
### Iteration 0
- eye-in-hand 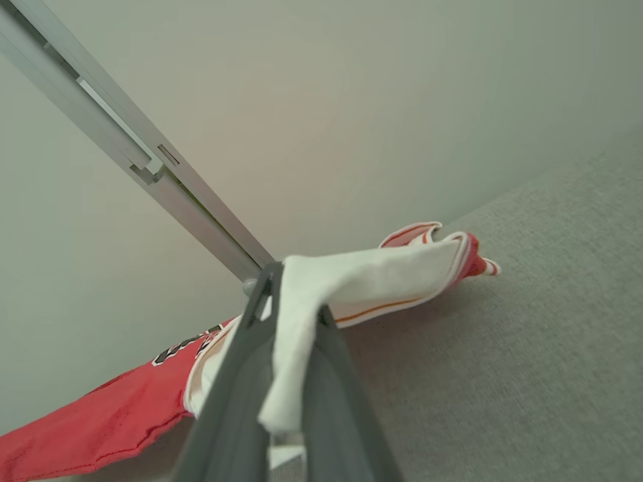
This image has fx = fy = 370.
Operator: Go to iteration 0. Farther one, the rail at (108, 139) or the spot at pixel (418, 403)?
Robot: The rail at (108, 139) sits farther back.
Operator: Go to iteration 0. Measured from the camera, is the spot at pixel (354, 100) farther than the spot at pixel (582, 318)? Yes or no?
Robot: Yes.

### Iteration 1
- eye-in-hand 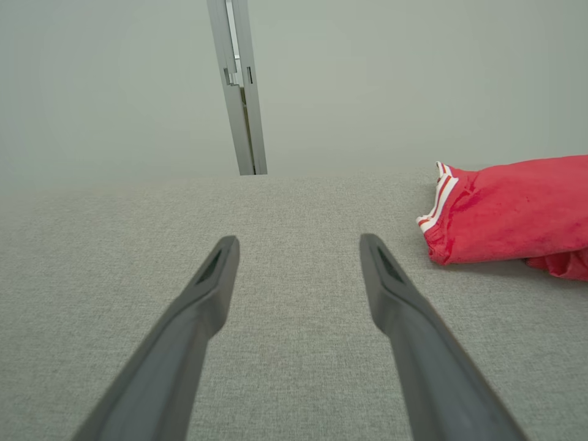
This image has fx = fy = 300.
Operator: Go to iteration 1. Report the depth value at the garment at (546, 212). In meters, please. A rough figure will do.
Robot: About 0.24 m.
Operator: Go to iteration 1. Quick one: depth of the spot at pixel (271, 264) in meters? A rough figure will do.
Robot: I'd say 0.28 m.

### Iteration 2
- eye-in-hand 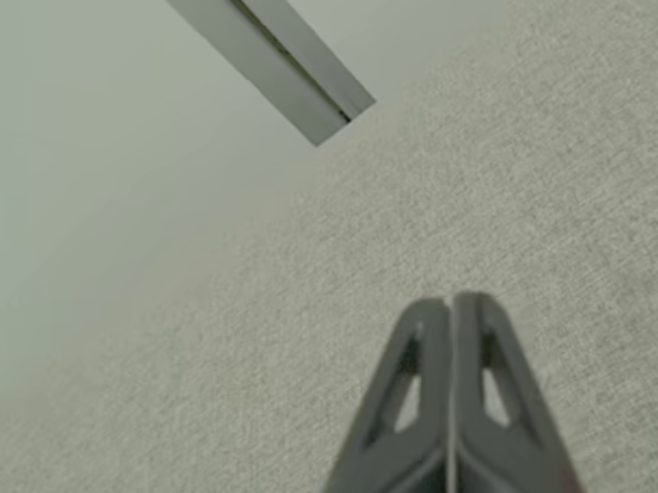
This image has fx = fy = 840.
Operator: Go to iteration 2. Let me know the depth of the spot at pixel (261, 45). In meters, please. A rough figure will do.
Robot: 0.77 m or so.
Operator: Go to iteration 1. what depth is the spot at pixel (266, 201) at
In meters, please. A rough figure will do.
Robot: 0.39 m, roughly.
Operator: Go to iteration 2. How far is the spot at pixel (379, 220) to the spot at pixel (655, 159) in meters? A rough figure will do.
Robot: Somewhere around 0.13 m.
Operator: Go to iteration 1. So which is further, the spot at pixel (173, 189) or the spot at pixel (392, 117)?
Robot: The spot at pixel (392, 117) is farther.
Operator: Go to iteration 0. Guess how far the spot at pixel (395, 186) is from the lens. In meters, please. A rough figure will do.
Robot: Depth: 0.58 m.
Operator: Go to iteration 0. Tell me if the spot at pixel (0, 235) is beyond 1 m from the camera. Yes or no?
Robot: No.
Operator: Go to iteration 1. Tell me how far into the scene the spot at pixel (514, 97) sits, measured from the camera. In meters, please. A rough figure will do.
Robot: 0.67 m or so.
